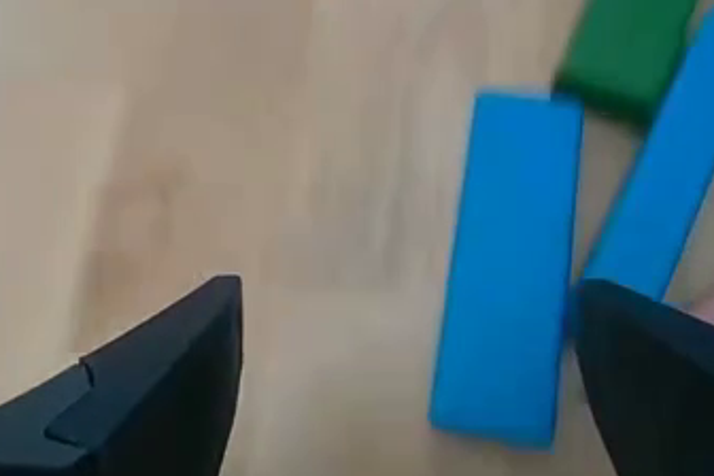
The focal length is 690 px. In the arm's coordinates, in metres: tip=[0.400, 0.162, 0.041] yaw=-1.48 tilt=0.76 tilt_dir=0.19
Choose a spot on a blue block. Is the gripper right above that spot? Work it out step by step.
Blue block: at (504, 268)
Where the gripper would land: (419, 367)
Offset right in the picture ~ 0.019 m
Offset up in the picture ~ 0.017 m
Picture right, in the arm's axes = (cos(yaw), sin(yaw)) = (cos(-1.48), sin(-1.48)) = (0.091, -0.996)
Picture up, in the arm's axes = (-sin(yaw), cos(yaw)) = (0.996, 0.091)
Move = offset right * picture right + offset up * picture up = 0.019 * (0.091, -0.996) + 0.017 * (0.996, 0.091) = (0.019, -0.017) m
Target = tip + move = (0.400, 0.162) + (0.019, -0.017) = (0.419, 0.145) m
Length of the move = sqrt(0.019**2 + (-0.017)**2) = 0.025 m
Lined up (within 0.02 m)? 0.025 >= 0.02, so no
